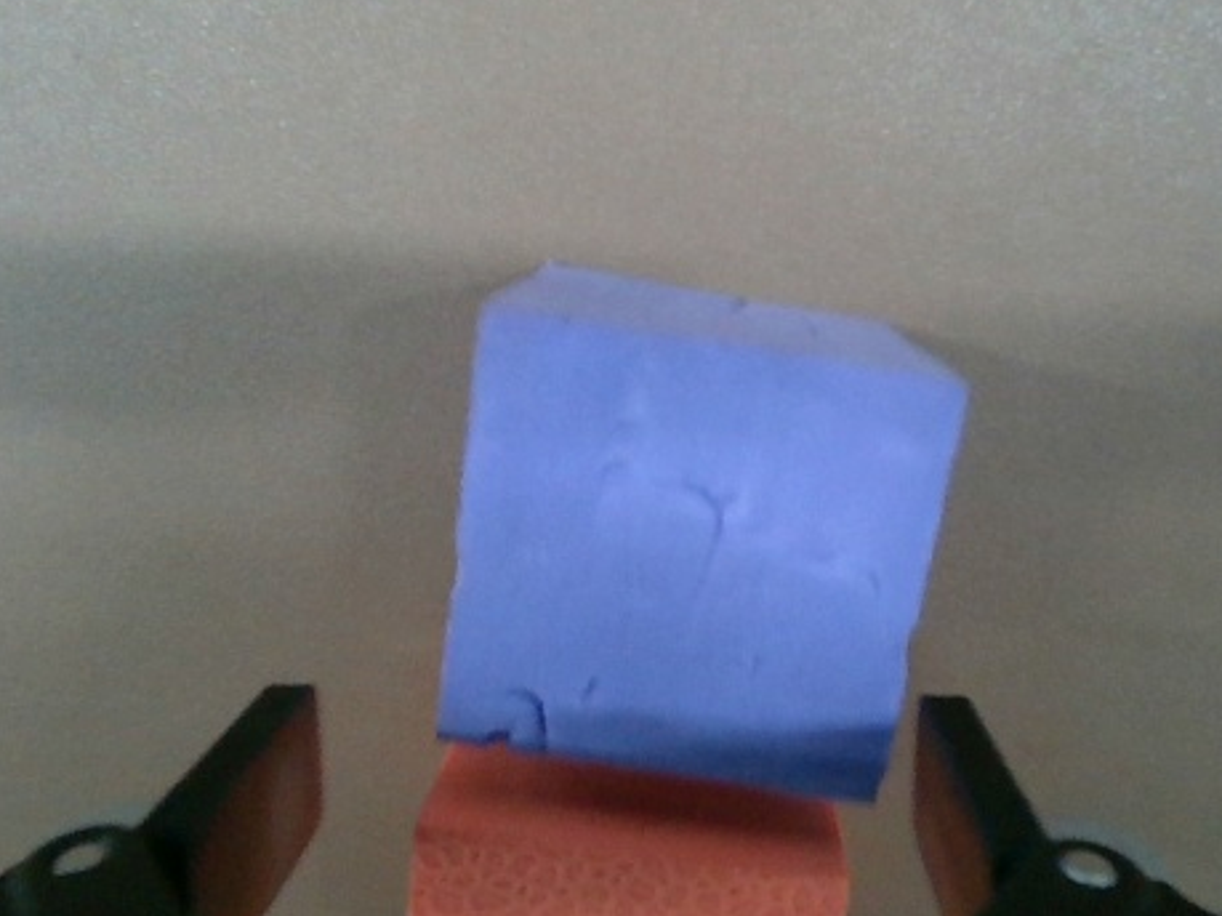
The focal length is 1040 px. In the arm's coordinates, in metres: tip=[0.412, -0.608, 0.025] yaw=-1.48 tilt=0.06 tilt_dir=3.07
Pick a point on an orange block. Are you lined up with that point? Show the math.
Orange block: pixel (624, 896)
Where the gripper would land: (619, 747)
Gap right in the picture ~ 0.003 m
Gap up in the picture ~ -0.003 m
Picture right, in the arm's axes = (cos(yaw), sin(yaw)) = (cos(-1.48), sin(-1.48)) = (0.091, -0.996)
Picture up, in the arm's axes = (-sin(yaw), cos(yaw)) = (0.996, 0.091)
Move = gap right * picture right + gap up * picture up = 0.003 * (0.091, -0.996) + (-0.003) * (0.996, 0.091) = (-0.003, -0.003) m
Goal = tip + move = (0.412, -0.608) + (-0.003, -0.003) = (0.409, -0.611) m
Length of the move = sqrt((-0.003)**2 + (-0.003)**2) = 0.004 m
Lined up (within 0.02 m)? 0.004 < 0.02, so yes
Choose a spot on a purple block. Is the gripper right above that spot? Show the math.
Purple block: pixel (701, 517)
Where the gripper would land: (619, 747)
Gap right in the picture ~ 0.013 m
Gap up in the picture ~ 0.047 m
Picture right, in the arm's axes = (cos(yaw), sin(yaw)) = (cos(-1.48), sin(-1.48)) = (0.091, -0.996)
Picture up, in the arm's axes = (-sin(yaw), cos(yaw)) = (0.996, 0.091)
Move = gap right * picture right + gap up * picture up = 0.013 * (0.091, -0.996) + 0.047 * (0.996, 0.091) = (0.048, -0.009) m
Goal = tip + move = (0.412, -0.608) + (0.048, -0.009) = (0.460, -0.617) m
Length of the move = sqrt(0.048**2 + (-0.009)**2) = 0.049 m
Lined up (within 0.02 m)? 0.049 >= 0.02, so no
